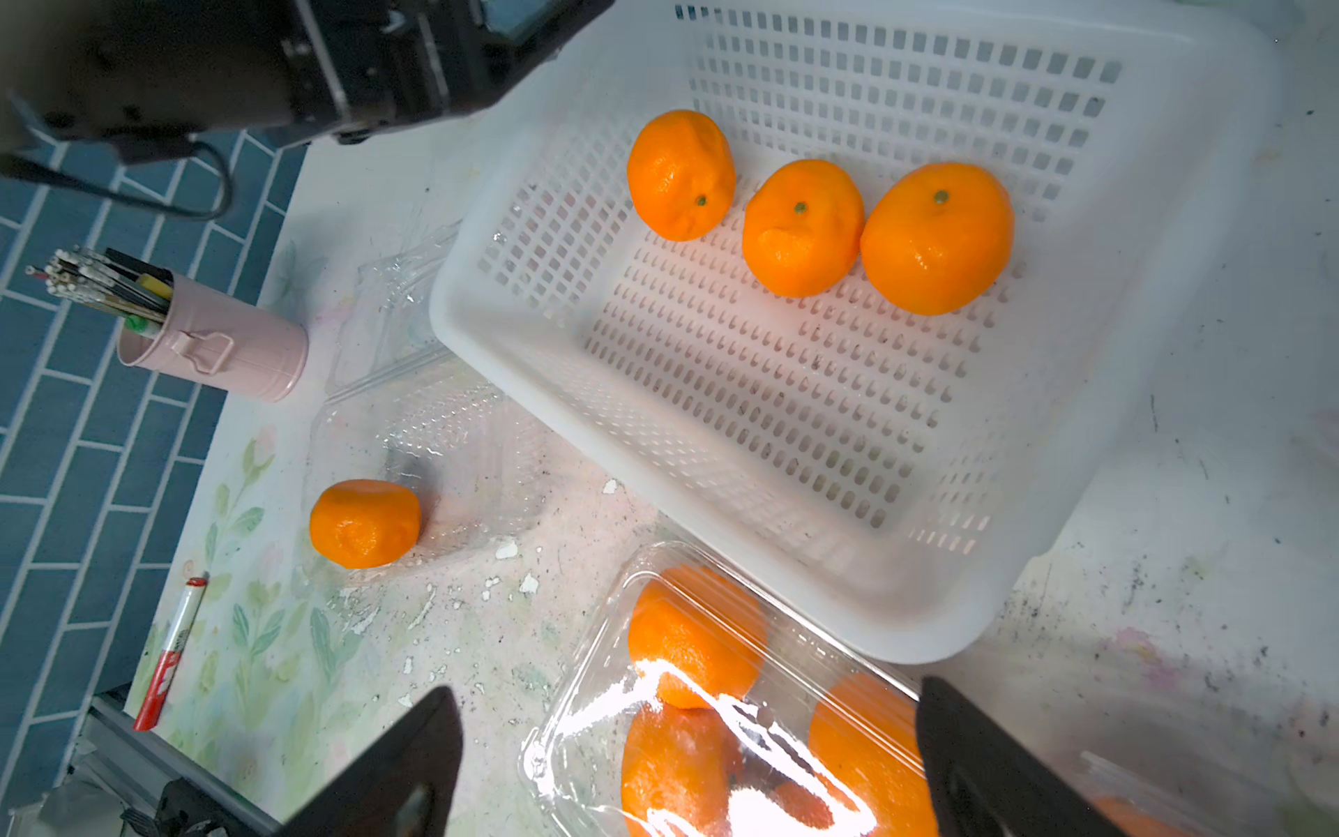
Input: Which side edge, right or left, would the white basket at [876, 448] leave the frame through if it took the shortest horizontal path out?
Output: right
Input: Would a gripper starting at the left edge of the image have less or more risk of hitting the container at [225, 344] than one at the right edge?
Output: more
